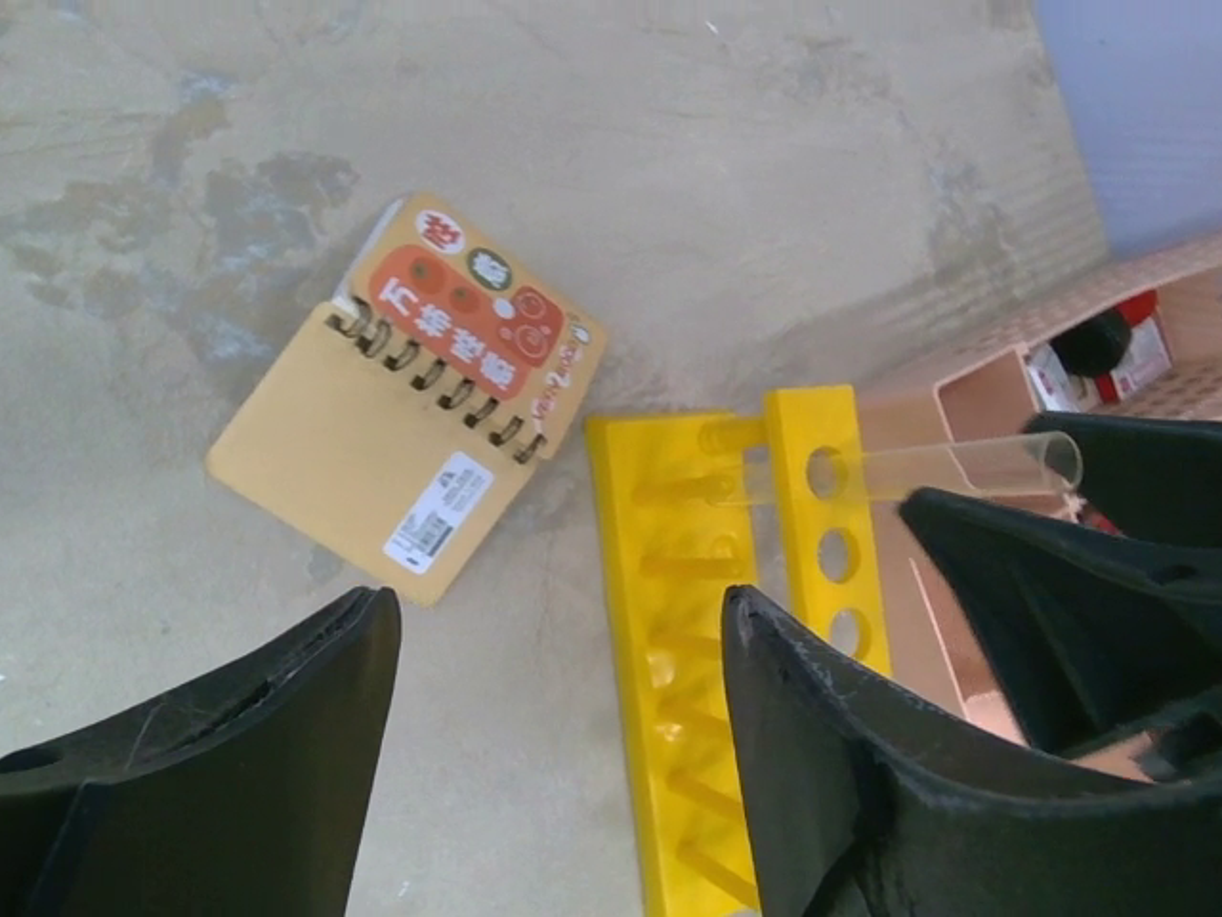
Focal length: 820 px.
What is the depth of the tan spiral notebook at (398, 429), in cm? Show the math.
True size ~ 14.4 cm
Opposite edges: (317, 540), (520, 265)
Size in pixels = sqrt((520 - 317)**2 + (540 - 265)**2) = 342 px
Depth = focal length * true size / size in pixels = 820 * 14.4 / 342 = 34.5 cm
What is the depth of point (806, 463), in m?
0.316
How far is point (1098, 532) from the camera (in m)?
0.200
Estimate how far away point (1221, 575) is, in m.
0.167
